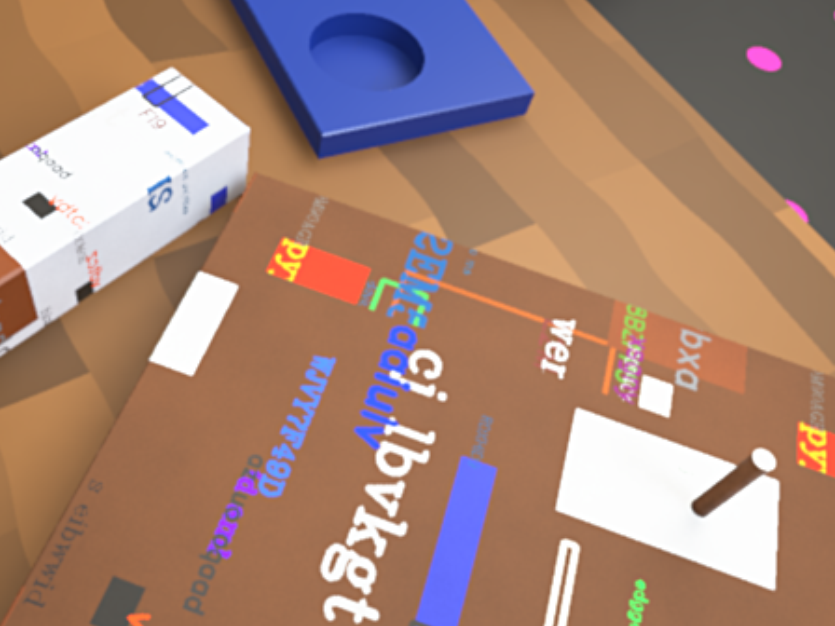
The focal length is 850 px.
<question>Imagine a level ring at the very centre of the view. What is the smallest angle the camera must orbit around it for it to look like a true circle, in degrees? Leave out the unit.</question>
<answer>37</answer>
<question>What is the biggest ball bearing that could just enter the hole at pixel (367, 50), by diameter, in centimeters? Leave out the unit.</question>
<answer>3.8</answer>
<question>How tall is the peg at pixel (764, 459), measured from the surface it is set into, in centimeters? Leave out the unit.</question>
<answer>2.7</answer>
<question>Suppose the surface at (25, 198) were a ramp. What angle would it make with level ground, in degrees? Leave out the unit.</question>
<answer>0</answer>
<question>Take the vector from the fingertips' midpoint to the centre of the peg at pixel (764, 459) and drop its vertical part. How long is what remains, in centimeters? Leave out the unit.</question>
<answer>11.2</answer>
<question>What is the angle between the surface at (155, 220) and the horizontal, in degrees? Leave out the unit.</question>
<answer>90</answer>
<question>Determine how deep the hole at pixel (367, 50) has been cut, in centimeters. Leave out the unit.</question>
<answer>0.9</answer>
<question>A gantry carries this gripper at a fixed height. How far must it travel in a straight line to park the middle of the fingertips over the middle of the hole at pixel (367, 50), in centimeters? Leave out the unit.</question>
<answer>20.9</answer>
